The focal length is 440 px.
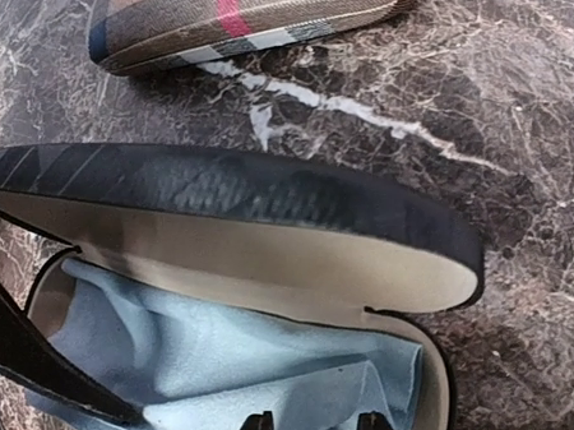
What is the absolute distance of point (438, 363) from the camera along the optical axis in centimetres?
10.3

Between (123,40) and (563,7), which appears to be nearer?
(563,7)

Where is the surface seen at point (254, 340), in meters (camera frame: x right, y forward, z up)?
(-0.010, 0.125, -0.037)

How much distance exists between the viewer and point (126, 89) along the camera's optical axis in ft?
0.650

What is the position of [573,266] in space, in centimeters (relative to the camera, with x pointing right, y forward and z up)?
(7.8, 10.1, -1.4)

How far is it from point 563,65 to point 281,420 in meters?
0.137

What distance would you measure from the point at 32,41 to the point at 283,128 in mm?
244

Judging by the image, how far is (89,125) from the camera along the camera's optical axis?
0.204 meters

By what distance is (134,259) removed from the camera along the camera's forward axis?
0.132 meters

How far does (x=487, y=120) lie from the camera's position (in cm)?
12.3

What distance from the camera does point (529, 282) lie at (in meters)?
0.106

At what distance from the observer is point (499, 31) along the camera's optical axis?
128mm

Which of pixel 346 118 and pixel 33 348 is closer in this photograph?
pixel 33 348

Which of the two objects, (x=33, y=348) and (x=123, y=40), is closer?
(x=33, y=348)

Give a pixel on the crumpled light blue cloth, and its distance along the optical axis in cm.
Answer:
(212,377), 12.6 cm

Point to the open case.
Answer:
(225,203)

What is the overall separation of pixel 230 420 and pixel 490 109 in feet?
0.397

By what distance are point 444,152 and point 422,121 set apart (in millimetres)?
13

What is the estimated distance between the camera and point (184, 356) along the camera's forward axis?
0.133 m
